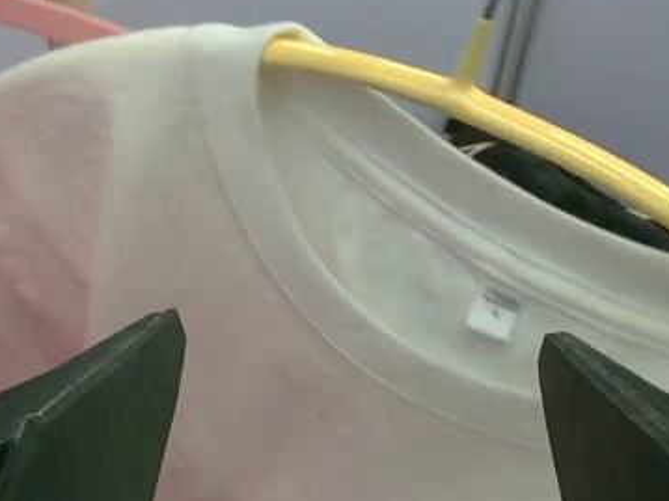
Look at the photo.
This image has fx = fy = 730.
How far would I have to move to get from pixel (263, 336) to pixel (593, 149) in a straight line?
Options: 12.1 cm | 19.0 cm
12.1 cm
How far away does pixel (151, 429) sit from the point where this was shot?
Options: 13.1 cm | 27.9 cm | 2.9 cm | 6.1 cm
13.1 cm
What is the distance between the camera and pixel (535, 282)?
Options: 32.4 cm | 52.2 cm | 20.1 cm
20.1 cm
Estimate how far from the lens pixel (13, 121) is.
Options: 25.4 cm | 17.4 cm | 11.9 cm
25.4 cm
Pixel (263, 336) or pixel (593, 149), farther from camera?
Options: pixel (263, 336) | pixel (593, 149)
pixel (263, 336)
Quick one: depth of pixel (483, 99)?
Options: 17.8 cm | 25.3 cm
17.8 cm
